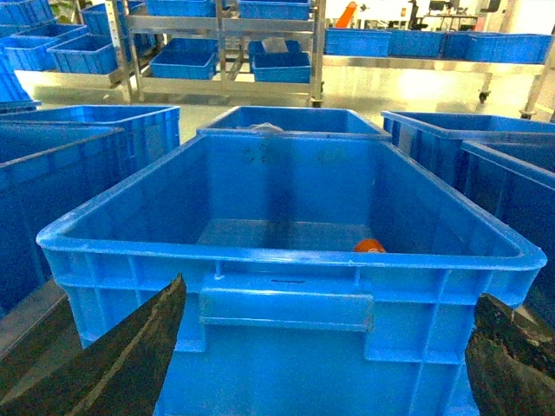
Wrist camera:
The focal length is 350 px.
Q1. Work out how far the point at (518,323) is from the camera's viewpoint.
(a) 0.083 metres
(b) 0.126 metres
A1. a

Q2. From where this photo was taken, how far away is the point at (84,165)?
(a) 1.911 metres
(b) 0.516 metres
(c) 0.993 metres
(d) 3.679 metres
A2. b

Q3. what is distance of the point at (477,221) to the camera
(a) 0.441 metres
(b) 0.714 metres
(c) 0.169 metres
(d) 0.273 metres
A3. d

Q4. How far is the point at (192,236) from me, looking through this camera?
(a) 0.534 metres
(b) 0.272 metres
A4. a

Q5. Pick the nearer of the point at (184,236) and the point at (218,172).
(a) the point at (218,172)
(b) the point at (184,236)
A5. b

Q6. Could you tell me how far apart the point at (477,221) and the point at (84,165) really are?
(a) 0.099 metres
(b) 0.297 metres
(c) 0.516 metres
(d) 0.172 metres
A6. c

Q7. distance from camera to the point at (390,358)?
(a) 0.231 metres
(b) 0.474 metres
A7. a

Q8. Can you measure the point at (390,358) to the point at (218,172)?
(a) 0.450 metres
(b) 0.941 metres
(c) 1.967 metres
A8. a

